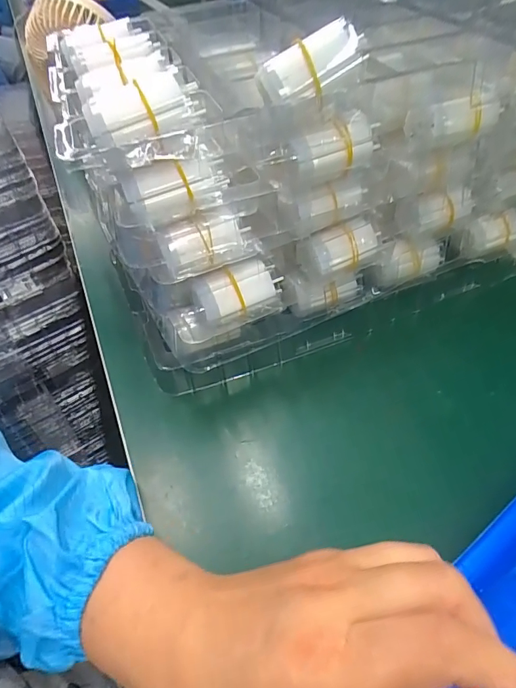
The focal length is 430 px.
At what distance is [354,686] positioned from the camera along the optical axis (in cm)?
13.8

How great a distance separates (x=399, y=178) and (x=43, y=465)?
0.313m

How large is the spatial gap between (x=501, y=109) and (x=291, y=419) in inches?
11.65

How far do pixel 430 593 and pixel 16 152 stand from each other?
530mm

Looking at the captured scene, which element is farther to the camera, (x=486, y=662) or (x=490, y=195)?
(x=490, y=195)

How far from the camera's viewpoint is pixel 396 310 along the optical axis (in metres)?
0.376

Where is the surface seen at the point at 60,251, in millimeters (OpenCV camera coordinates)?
(-257, -120, 562)

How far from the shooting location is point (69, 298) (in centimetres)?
59.7

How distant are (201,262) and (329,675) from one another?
0.231 metres

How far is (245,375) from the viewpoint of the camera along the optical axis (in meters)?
0.344

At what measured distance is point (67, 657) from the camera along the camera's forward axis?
20.8 cm

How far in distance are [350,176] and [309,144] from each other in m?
0.048

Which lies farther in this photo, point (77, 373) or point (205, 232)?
point (77, 373)

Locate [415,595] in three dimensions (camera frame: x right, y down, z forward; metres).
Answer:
(0.058, 0.092, 0.159)

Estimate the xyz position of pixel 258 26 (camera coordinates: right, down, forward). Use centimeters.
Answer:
(0.0, -31.3, 42.8)

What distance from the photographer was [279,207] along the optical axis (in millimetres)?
298

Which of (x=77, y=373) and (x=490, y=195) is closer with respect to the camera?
(x=490, y=195)

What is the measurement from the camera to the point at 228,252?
0.290 m

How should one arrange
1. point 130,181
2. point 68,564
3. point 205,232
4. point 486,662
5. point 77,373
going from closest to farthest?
1. point 486,662
2. point 68,564
3. point 130,181
4. point 205,232
5. point 77,373

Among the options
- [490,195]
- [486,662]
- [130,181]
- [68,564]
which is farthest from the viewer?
[490,195]

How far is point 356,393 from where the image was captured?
1.306ft

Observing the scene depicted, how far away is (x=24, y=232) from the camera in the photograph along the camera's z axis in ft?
1.681

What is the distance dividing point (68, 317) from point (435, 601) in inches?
22.87
